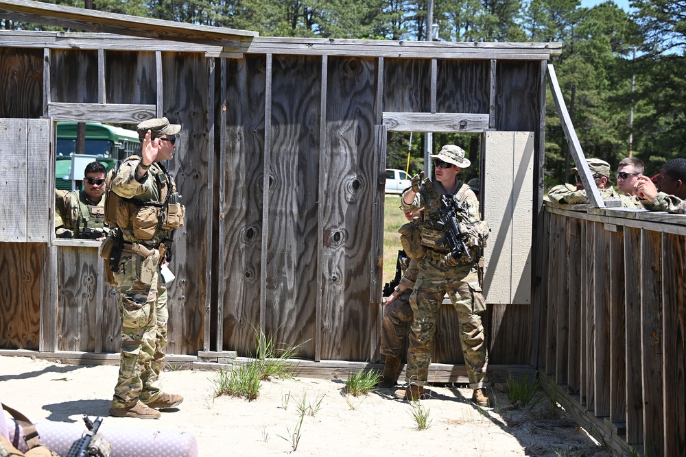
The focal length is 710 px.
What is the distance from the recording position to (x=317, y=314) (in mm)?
6508

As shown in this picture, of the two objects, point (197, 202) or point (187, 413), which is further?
point (197, 202)

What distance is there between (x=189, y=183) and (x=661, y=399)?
14.2ft

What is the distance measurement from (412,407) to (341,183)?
6.79 ft

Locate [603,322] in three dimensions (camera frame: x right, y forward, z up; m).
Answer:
(1.71, 4.68, -0.62)

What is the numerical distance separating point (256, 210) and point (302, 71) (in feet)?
4.36

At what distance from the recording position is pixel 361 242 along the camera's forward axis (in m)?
6.48

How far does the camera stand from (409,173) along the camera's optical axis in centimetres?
4534

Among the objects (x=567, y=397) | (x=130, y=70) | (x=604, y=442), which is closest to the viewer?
(x=604, y=442)

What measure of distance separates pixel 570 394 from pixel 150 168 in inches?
141

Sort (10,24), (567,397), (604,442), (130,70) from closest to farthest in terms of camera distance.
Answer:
(604,442)
(567,397)
(130,70)
(10,24)

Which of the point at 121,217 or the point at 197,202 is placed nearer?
the point at 121,217

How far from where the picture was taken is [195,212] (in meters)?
6.53

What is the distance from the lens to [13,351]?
260 inches

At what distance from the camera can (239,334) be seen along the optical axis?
260 inches

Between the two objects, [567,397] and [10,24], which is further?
[10,24]

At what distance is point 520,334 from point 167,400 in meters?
3.17

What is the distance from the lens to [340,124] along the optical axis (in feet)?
21.1

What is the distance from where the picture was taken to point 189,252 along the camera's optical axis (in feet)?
21.5

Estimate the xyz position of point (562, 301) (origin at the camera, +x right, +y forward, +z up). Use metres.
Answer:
(1.78, 5.76, -0.59)

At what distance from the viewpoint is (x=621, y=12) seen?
116 ft

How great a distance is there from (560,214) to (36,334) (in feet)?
15.9

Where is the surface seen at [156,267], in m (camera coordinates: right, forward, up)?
(-1.36, 5.20, -0.29)
